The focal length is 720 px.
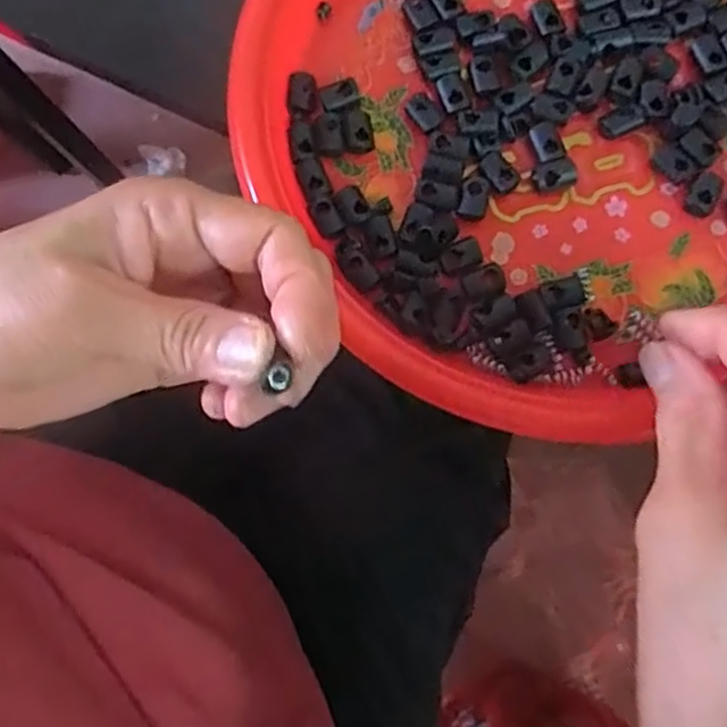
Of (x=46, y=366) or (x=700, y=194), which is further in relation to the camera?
(x=700, y=194)

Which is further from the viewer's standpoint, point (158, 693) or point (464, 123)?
point (158, 693)

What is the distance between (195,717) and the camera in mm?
306

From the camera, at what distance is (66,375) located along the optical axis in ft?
0.688

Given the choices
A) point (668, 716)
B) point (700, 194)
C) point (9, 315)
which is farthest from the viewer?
point (700, 194)

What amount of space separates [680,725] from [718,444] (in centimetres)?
6.4

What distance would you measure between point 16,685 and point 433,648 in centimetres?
21.4

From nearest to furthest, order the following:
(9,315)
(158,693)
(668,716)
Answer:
(668,716) < (9,315) < (158,693)

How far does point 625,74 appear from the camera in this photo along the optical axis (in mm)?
255

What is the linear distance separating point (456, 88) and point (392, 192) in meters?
0.046

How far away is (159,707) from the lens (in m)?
0.304

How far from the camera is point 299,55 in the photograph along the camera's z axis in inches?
10.37

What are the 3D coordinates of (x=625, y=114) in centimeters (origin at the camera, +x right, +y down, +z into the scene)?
(9.7, -9.3, 25.4)

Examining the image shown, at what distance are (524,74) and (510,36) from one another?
1.5 cm

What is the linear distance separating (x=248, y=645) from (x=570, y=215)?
0.746 feet

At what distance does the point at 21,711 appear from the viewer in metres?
0.266

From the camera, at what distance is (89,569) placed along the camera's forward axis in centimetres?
31.1

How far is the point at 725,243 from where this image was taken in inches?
9.97

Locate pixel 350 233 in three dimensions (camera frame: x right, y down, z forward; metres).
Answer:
(-0.004, -0.048, 0.254)

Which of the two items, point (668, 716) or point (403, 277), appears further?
point (403, 277)

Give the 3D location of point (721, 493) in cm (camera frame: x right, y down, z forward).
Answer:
(8.3, 2.9, 16.7)

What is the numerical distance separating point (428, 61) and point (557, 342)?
0.380 ft

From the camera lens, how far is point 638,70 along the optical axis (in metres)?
0.256
